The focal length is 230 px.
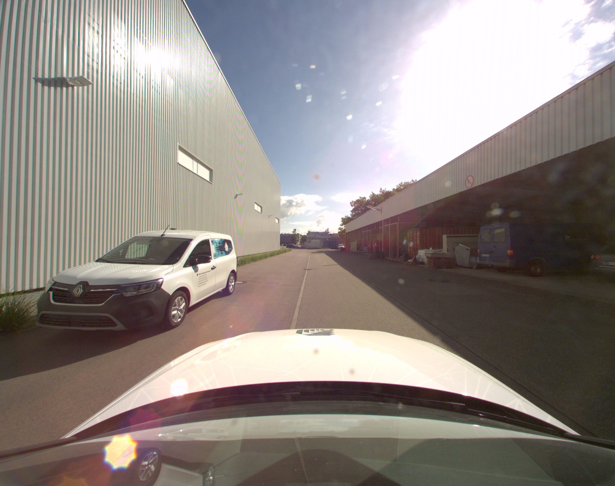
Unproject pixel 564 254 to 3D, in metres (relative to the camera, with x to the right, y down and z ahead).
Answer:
(10.45, 0.53, 9.52)

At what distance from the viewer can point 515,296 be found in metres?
6.20

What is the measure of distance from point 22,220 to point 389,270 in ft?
44.1

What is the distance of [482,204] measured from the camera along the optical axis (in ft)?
64.7

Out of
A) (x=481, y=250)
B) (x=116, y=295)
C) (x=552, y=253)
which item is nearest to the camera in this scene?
(x=116, y=295)

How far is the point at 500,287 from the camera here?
294 inches

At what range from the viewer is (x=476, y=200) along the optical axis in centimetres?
1938

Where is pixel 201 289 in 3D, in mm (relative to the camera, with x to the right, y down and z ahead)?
(-2366, 1011, 4924)

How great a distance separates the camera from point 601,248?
7.76m

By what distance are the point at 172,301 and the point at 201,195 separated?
12431 millimetres

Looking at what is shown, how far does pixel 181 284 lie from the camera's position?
4144 millimetres

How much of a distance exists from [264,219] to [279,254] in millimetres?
5825

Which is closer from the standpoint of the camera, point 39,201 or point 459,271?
point 39,201

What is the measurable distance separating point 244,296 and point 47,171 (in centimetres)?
623

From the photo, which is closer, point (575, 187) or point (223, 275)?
point (223, 275)

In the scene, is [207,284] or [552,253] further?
[552,253]

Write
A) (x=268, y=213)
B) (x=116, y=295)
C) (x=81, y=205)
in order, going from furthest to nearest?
1. (x=268, y=213)
2. (x=81, y=205)
3. (x=116, y=295)

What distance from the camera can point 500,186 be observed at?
1497 centimetres

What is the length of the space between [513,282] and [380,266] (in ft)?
24.7

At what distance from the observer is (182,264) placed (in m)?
4.37

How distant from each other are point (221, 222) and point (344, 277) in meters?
11.9

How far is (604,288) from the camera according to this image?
6.95 metres

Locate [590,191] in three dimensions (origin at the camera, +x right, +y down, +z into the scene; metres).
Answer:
(17.54, -3.10, 14.48)
